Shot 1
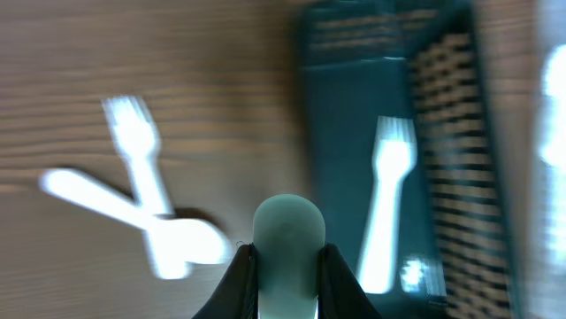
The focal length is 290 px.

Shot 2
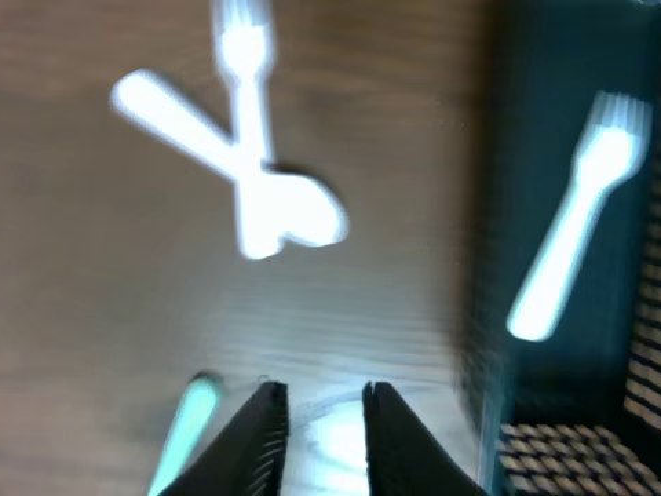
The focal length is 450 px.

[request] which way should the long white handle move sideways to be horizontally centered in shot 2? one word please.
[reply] left
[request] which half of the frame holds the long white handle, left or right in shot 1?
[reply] right
